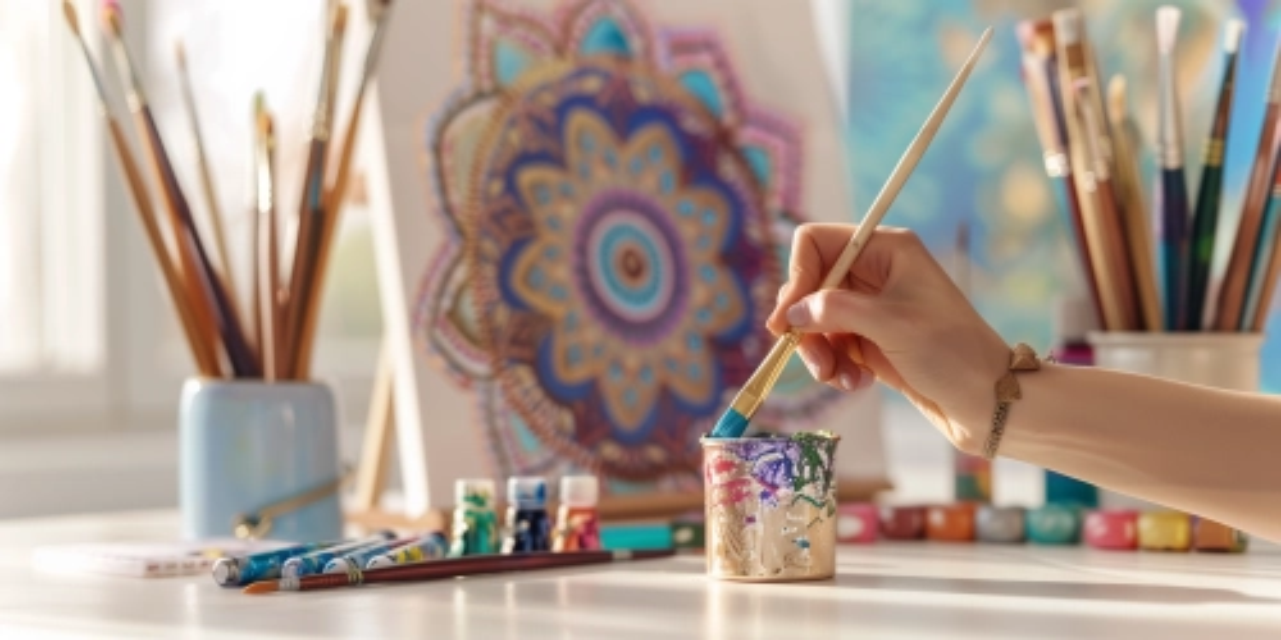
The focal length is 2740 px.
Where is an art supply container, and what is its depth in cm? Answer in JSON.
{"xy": [260, 459], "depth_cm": 141.6}
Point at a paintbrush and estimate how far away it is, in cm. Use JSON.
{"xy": [454, 569], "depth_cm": 124.3}
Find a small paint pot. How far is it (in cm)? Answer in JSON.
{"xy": [769, 508], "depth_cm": 122.0}
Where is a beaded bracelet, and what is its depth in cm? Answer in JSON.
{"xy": [1008, 395], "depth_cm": 121.4}
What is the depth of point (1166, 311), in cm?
150.1
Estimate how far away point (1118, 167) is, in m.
1.523
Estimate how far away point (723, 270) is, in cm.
165.1
